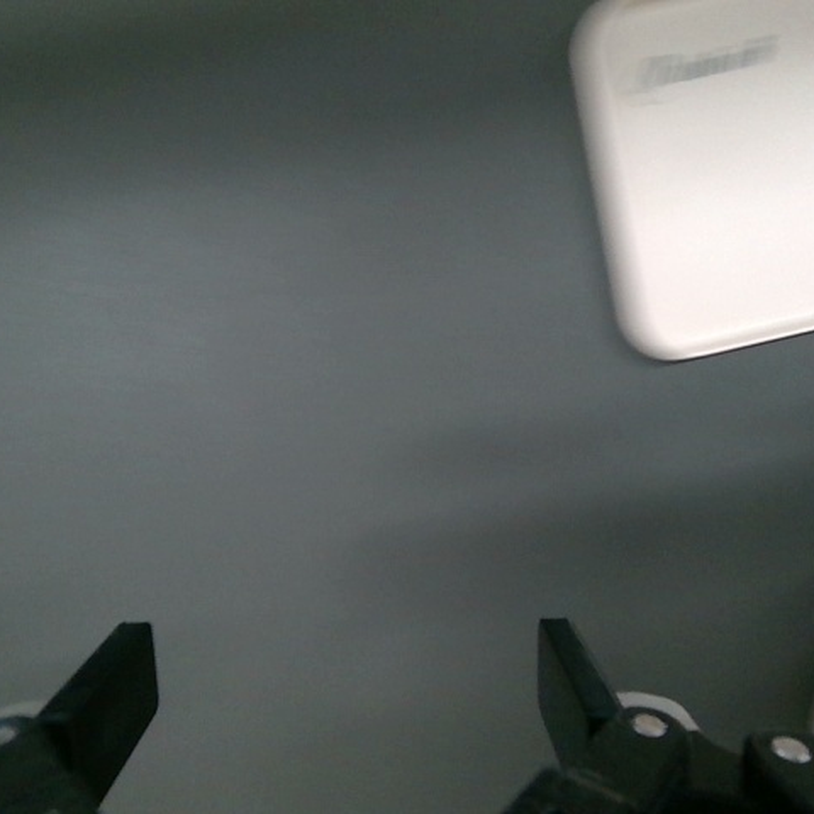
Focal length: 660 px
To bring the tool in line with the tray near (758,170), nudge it right.
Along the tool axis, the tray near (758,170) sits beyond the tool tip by 26 cm.
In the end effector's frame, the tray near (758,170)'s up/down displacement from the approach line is 19 cm up.
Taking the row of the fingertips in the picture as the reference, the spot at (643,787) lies below it.
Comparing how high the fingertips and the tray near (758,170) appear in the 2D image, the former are lower.
